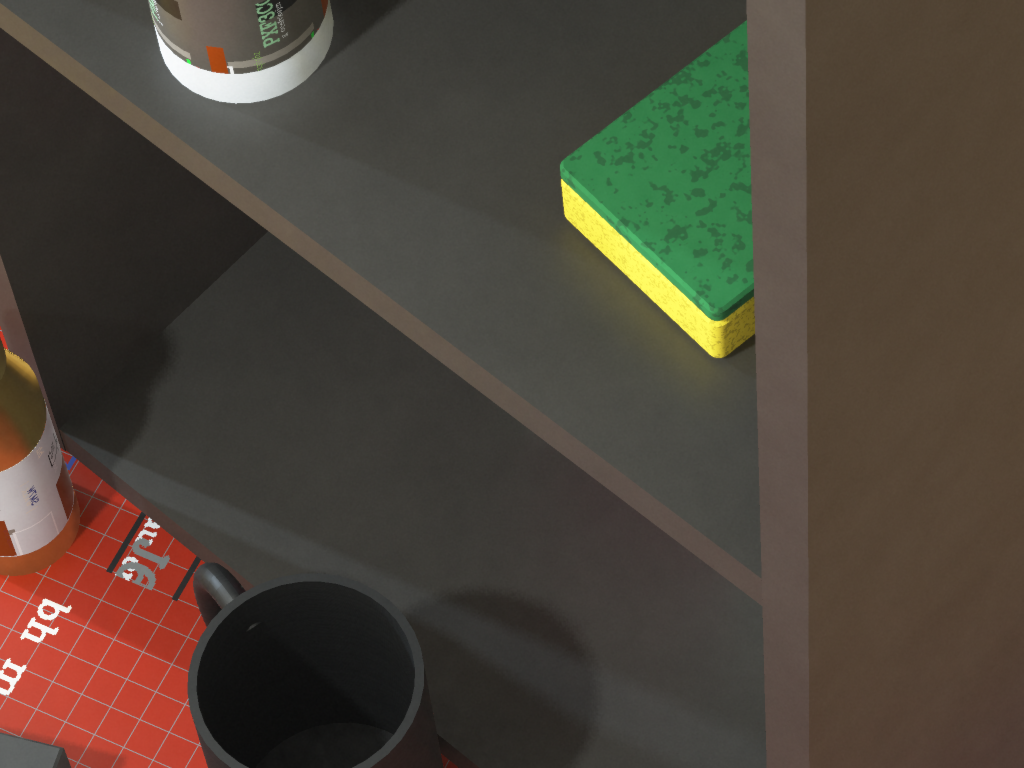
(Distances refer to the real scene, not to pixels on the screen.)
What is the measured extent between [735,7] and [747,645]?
314 mm

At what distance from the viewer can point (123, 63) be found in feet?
3.897

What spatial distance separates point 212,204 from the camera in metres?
1.477

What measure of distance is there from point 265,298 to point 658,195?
1.341 ft

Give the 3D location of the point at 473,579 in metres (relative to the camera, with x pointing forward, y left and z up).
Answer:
(1.445, 0.014, -0.069)

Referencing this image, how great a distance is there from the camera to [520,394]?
1124mm

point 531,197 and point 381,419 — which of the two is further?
point 381,419

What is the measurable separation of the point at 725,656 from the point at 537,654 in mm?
65

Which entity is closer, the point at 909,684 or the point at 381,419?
the point at 909,684

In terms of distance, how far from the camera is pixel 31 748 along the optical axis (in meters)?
1.395

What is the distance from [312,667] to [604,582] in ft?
0.373

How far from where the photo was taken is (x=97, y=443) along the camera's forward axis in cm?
148.3

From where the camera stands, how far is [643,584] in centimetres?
144.0

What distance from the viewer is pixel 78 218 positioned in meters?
1.408

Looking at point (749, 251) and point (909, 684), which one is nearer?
point (749, 251)

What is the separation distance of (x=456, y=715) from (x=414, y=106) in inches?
12.33

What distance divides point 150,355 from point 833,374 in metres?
0.553

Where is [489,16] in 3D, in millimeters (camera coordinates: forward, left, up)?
(1188, 7, 106)

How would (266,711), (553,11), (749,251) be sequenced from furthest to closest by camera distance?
(266,711) → (553,11) → (749,251)

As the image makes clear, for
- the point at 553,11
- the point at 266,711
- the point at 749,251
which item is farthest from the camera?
the point at 266,711

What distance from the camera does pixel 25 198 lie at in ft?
4.504

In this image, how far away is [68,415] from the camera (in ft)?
4.876

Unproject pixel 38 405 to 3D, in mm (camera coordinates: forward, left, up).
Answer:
(1408, 162, -7)
